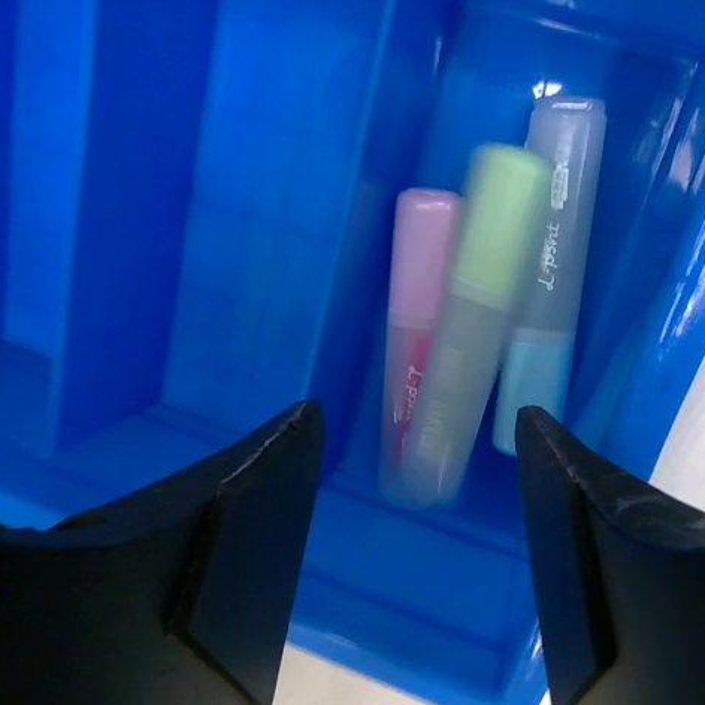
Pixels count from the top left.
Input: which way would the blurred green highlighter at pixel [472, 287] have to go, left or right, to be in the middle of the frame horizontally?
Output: Left.
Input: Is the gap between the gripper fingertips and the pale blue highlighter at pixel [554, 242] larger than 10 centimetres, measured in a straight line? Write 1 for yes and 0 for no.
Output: 0
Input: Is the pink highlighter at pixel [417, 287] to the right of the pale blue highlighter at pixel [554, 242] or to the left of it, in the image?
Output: Left.
